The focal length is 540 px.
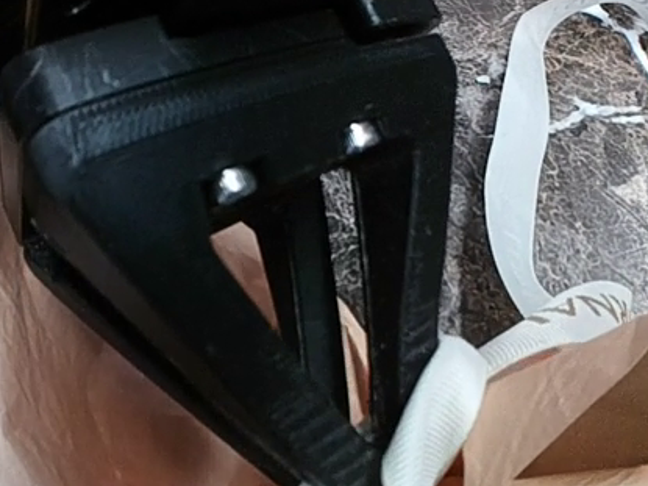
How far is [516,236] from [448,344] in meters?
0.107

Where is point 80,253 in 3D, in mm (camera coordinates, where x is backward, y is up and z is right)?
(-59, -1, -29)

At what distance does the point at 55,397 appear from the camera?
0.341 feet

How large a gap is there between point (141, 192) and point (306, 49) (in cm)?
2.9

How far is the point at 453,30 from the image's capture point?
0.237 meters

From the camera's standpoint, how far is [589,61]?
21.0 cm

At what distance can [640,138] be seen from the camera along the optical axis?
189mm

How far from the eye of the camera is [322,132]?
0.069m

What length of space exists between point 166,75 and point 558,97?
0.194 meters

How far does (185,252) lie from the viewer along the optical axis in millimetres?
59

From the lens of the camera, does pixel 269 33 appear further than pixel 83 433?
No

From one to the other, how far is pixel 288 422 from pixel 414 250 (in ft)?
0.106

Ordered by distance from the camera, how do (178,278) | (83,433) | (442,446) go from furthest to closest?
(83,433) → (442,446) → (178,278)

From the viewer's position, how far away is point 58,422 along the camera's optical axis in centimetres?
10.2

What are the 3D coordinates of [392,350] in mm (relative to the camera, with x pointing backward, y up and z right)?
(-85, -17, 11)

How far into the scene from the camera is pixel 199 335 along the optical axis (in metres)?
0.062

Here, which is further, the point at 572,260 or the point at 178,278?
the point at 572,260

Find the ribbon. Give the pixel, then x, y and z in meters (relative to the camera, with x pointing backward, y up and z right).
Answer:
(441,405), at (-0.085, -0.026, 0.020)

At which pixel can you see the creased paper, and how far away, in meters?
(3, 452), 0.087 meters
